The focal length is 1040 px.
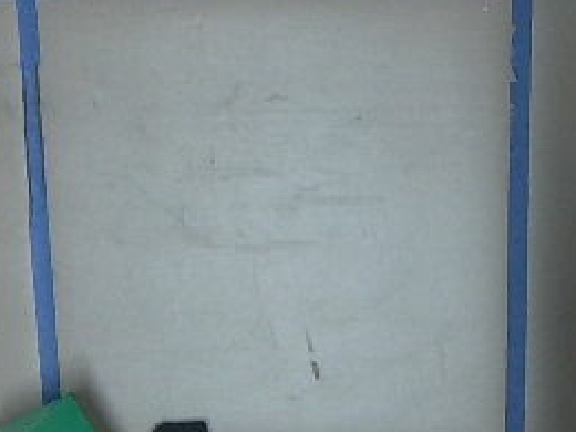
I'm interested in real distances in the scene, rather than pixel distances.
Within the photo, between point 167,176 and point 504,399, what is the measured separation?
8.00 inches

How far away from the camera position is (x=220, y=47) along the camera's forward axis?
51.0 centimetres

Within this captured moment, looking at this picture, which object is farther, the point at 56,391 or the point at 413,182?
the point at 56,391

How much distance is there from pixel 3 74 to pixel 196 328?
15.7cm

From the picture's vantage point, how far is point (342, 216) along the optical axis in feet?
1.694

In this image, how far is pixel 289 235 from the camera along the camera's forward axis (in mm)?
524

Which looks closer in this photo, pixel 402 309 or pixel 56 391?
pixel 402 309

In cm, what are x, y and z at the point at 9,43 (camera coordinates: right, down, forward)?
(-13.4, -8.5, 52.9)

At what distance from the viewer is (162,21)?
51.3 cm

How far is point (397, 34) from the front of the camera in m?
0.492

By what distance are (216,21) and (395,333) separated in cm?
17.8

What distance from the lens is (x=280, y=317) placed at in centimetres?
53.4

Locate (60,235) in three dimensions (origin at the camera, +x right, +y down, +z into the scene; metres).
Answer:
(-0.113, 0.010, 0.546)

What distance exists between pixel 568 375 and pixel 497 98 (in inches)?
5.71

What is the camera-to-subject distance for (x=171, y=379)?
1.809 feet

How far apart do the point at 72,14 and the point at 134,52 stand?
1.36 inches

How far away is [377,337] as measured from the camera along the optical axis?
0.526m

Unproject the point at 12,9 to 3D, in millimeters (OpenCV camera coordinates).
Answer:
(-132, -100, 526)

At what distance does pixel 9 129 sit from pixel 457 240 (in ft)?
0.749

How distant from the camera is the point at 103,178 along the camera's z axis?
0.535m
